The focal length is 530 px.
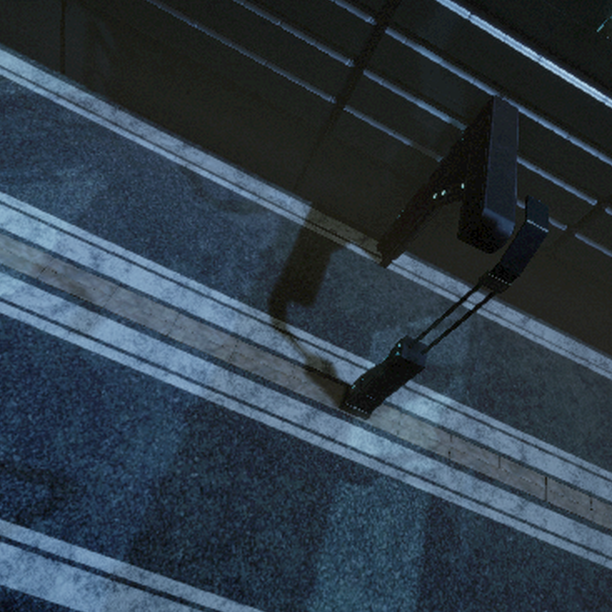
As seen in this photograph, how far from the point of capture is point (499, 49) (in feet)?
29.9

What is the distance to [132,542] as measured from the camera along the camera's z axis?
8.58 m

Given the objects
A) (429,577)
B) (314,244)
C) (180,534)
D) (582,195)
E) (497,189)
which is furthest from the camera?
(314,244)

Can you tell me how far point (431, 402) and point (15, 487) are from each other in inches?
307

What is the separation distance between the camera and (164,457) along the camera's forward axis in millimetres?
9332

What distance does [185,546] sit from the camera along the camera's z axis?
8793mm

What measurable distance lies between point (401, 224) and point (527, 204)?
572 cm

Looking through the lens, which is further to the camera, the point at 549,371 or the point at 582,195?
the point at 549,371

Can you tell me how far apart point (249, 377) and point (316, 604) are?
401 centimetres

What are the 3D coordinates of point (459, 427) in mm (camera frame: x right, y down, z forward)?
(3432, 2671, 11735)

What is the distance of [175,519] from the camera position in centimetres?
894

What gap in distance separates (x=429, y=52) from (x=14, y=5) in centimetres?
896

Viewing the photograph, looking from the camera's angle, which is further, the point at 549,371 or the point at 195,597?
the point at 549,371

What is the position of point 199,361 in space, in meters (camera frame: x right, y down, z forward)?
(-1.98, 1.02, 10.43)

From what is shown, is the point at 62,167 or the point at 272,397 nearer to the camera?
the point at 272,397

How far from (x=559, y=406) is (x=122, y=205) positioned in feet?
37.2

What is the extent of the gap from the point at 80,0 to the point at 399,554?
12.6 metres

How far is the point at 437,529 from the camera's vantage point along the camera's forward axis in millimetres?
10362

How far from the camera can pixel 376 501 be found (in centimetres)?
1022

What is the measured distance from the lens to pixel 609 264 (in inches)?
475

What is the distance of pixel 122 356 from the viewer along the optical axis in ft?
32.6

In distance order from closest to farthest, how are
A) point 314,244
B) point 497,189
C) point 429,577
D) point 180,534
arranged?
point 497,189 → point 180,534 → point 429,577 → point 314,244

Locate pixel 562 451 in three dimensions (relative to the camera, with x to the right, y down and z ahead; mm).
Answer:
(6126, 3425, 12413)
